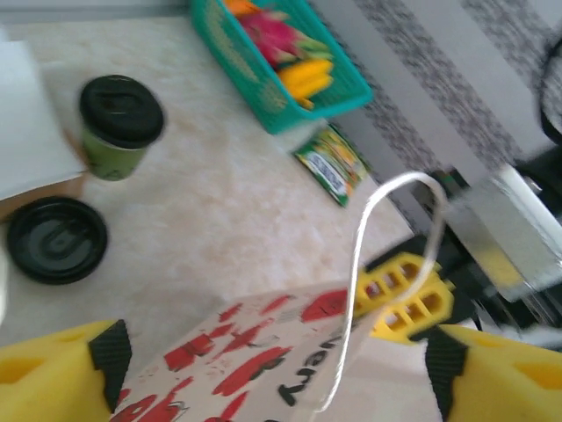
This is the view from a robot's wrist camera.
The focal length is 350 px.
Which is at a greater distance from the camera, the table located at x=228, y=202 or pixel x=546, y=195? table located at x=228, y=202
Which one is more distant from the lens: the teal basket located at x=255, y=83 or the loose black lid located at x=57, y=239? teal basket
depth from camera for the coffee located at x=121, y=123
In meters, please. 0.340
